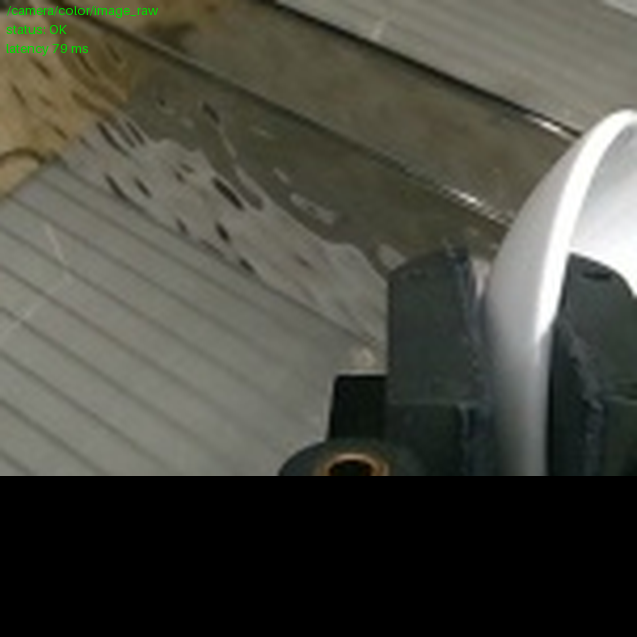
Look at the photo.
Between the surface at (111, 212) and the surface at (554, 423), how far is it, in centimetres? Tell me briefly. My estimate is 22.2 cm.
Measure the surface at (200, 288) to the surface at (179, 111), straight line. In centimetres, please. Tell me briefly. It's about 5.6 cm.
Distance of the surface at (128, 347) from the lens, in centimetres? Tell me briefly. 25.6 cm or so.
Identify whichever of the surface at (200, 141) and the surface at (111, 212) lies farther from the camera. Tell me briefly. The surface at (111, 212), it's more distant.
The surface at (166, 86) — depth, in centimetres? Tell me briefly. I'd say 23.0 cm.
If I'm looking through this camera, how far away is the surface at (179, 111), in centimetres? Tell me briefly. Around 23.4 cm.
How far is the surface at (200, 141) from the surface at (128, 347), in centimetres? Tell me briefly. Roughly 6.2 cm in a straight line.
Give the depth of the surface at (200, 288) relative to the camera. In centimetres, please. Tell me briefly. The depth is 26.7 cm.
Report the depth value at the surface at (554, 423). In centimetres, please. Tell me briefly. About 8.3 cm from the camera.
